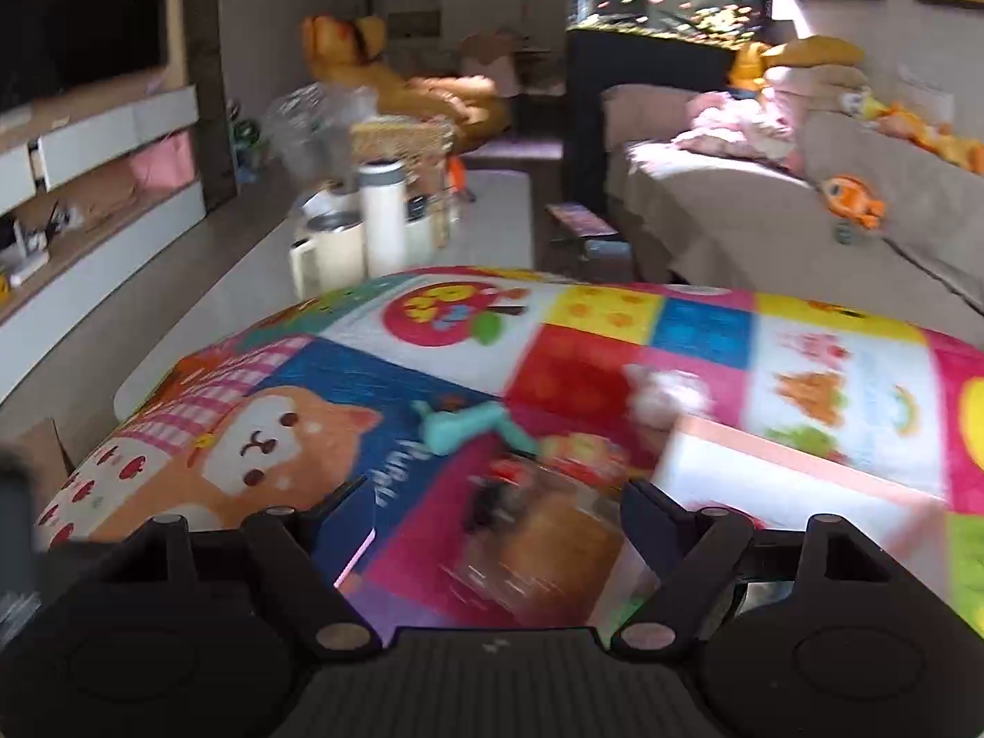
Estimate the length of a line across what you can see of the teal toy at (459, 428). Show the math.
Real span ≈ 7.3 cm
Edges: (421, 428), (521, 428)
Span in the image = 521 − 421 = 100 px
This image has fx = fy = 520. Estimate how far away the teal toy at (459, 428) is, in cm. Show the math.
Distance from the camera = focal length × real span / span in the image = 520 × 7.3 / 100 = 38.0 cm
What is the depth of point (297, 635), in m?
0.055
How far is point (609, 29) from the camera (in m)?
1.879
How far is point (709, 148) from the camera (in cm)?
159.4
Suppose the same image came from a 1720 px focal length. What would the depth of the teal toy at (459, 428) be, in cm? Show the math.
Distance from the camera = focal length × real span / span in the image = 1720 × 7.3 / 100 = 125.6 cm
